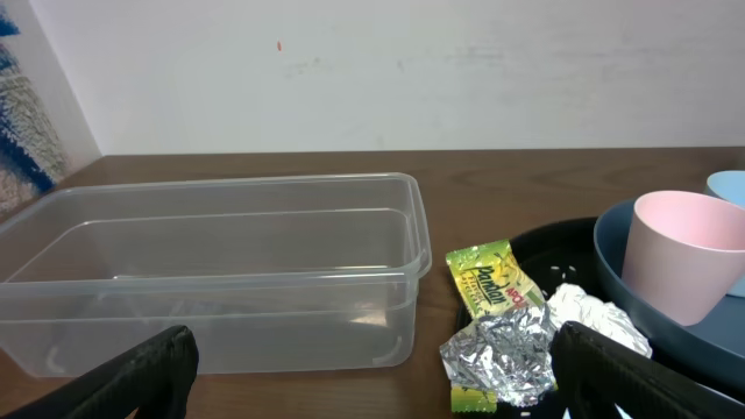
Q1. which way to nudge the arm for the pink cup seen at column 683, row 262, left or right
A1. Right, I think.

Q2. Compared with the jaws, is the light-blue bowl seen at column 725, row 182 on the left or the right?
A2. My answer: right.

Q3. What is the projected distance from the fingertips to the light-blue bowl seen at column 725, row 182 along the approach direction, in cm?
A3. About 21.1 cm, forward only.

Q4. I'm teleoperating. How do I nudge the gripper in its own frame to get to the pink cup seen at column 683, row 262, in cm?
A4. The fingertips will meet the pink cup seen at column 683, row 262 after a gripper-frame move of 20.2 cm to the right, 6.6 cm down and 13.4 cm forward.

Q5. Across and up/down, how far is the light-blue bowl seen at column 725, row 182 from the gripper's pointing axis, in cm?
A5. Move 28.3 cm to the right and 4.0 cm down.

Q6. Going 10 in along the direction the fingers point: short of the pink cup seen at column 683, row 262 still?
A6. Nope

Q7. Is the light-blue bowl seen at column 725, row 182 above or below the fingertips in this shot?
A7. In the shot, the light-blue bowl seen at column 725, row 182 is above the fingertips.

